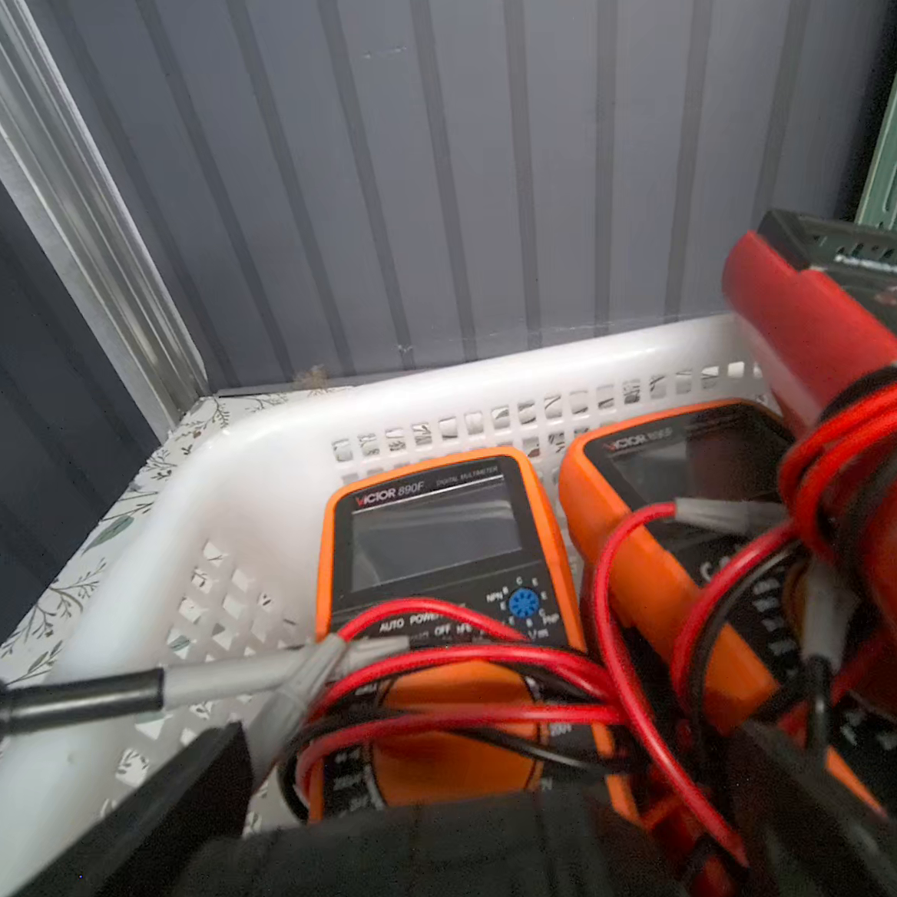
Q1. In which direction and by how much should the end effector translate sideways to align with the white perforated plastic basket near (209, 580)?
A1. 8.4 centimeters to the left

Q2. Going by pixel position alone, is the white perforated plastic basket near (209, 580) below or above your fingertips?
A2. above

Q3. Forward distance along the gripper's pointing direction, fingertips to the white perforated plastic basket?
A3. 6.5 centimeters

